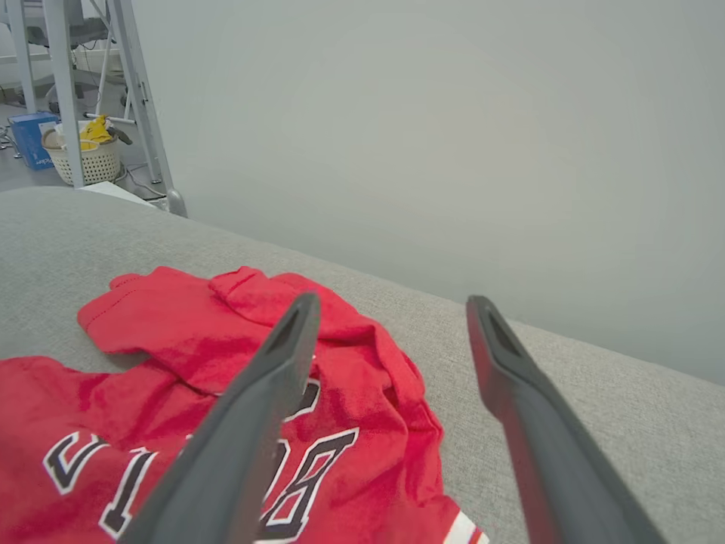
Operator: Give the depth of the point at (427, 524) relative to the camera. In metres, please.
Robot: Approx. 0.176 metres
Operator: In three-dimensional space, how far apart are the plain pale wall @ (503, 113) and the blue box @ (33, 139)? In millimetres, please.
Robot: Approx. 1841 millimetres
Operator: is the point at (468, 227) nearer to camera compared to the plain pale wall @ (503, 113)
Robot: Nope
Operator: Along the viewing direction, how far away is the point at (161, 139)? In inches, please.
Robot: Approx. 30.0 inches
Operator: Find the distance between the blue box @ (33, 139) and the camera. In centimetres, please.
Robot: Approx. 148.1 centimetres
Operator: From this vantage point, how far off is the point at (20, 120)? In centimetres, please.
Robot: Approx. 144.3 centimetres
